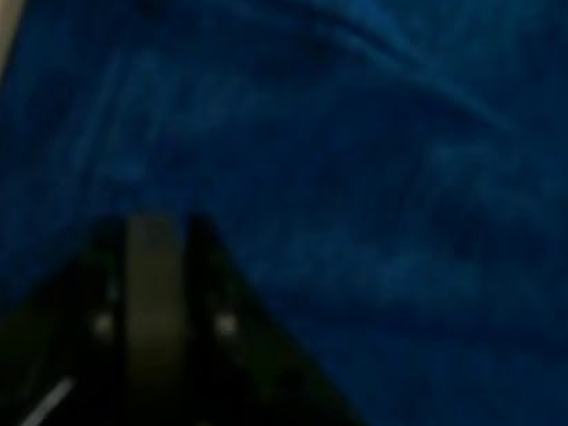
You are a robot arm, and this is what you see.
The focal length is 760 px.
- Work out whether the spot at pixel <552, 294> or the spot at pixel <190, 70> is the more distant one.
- My answer is the spot at pixel <552, 294>.
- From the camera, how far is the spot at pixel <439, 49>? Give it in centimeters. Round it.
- Approximately 15 cm.
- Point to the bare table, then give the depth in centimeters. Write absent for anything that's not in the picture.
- absent
